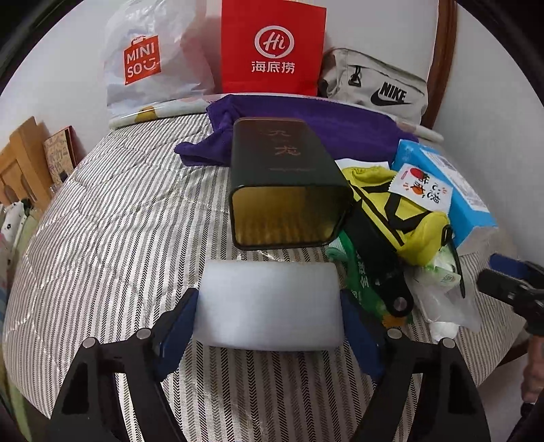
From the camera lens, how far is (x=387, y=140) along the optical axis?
0.325m

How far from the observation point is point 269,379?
0.104 metres

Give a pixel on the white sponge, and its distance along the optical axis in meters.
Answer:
(270, 304), 0.103 meters

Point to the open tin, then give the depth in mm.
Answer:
(289, 193), 122 mm

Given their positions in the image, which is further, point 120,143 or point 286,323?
point 120,143

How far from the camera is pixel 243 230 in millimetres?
144

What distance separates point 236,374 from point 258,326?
0.139 ft

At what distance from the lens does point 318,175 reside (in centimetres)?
12.5

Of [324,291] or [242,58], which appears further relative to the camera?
[242,58]

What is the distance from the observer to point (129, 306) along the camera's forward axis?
0.405 feet

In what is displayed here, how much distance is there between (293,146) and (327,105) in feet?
0.995

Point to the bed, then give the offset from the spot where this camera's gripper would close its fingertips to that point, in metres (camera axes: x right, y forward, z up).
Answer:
[112, 217], offset (-0.164, 0.044, 0.055)

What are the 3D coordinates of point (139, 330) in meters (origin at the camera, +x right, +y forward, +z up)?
(-0.054, 0.069, -0.040)

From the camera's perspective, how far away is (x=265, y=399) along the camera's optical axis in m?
0.096

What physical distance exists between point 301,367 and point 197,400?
0.068m

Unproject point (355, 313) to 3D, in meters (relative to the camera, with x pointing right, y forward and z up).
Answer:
(0.041, 0.088, -0.037)

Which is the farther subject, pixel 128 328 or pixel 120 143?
pixel 120 143

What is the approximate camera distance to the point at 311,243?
0.164m

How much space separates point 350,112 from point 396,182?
0.293 meters

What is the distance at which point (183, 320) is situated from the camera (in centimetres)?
8.6
